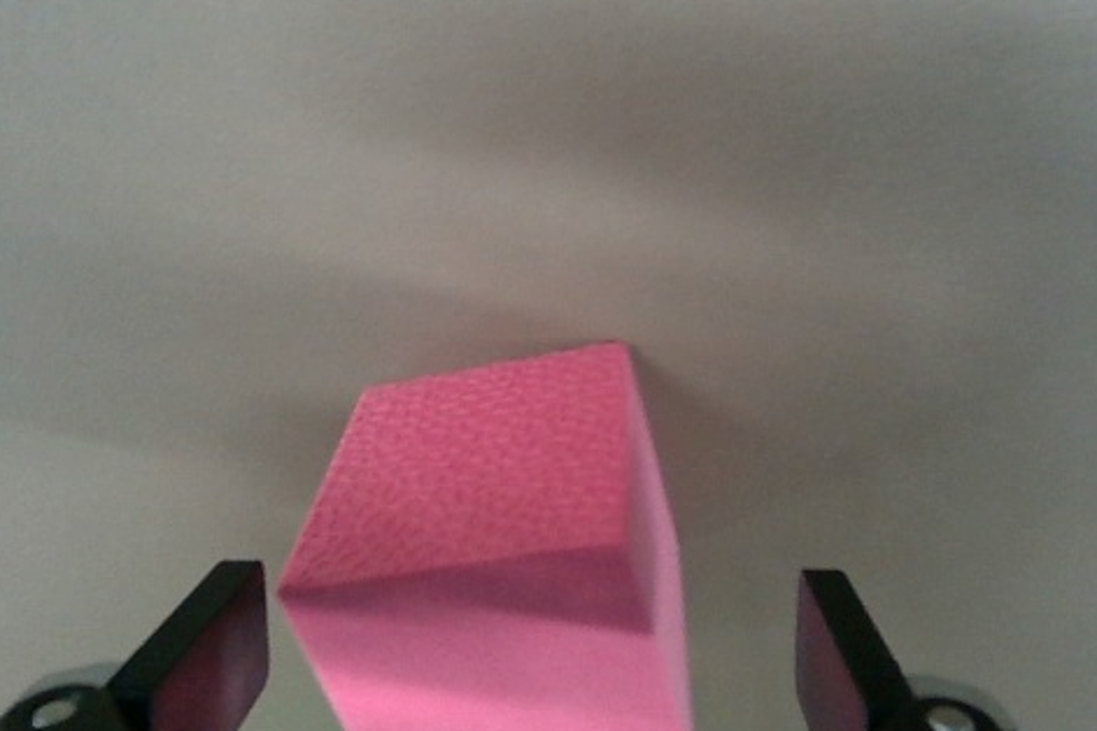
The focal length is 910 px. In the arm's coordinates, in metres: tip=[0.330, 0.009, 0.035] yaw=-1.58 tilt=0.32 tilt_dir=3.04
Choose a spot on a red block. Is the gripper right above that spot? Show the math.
Red block: pixel (499, 601)
Going straight down, the gripper lands at: (532, 614)
Error right in the image ≈ -0.002 m
Error up in the image ≈ 0.022 m
Image right, in the arm's axes = (cos(yaw), sin(yaw)) = (cos(-1.58), sin(-1.58)) = (-0.009, -1.000)
Image up, in the arm's axes = (-sin(yaw), cos(yaw)) = (1.000, -0.009)
Move = error right × image right + error up × image up = -0.002 × (-0.009, -1.000) + 0.022 × (1.000, -0.009) = (0.022, 0.002) m
Goal = tip + move = (0.330, 0.009) + (0.022, 0.002) = (0.352, 0.011) m
Distance to move = √(0.022² + 0.002²) = 0.022 m
Lined up (within 0.02 m)? 0.022 ≥ 0.02, so no
